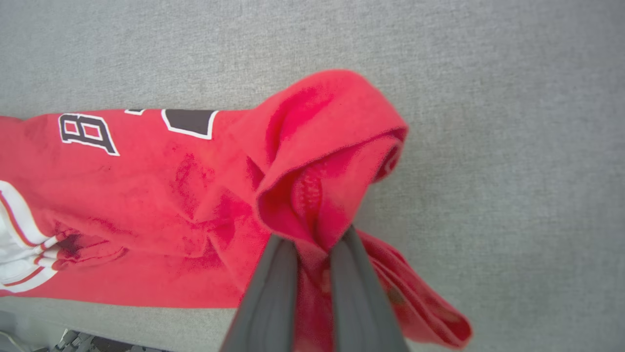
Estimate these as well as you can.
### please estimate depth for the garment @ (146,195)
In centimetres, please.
About 16.8 cm.

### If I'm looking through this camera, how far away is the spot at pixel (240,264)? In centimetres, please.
About 14.7 cm.

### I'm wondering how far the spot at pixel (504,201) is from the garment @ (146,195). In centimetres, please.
About 22.9 cm.

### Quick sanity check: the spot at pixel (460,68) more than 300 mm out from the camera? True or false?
False.

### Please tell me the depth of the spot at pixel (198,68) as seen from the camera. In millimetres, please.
About 171 mm.

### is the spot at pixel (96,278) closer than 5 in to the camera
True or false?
False.

